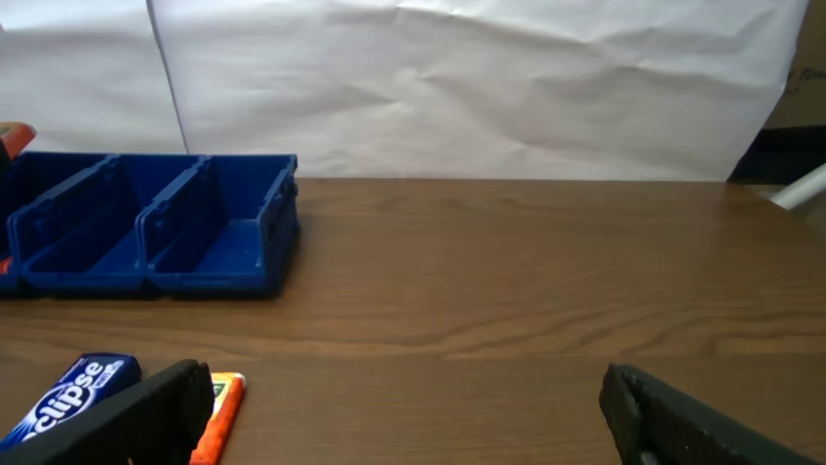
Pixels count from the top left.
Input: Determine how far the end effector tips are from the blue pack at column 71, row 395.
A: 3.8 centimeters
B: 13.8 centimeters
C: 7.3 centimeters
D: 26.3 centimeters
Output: D
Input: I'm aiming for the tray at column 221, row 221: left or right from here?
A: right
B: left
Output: B
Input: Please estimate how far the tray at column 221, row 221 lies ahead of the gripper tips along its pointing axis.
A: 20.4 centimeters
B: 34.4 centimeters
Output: B
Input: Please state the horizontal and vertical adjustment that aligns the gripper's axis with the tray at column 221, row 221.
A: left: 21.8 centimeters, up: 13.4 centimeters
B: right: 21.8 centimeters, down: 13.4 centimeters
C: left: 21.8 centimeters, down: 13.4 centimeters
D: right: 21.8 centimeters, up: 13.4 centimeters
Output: C
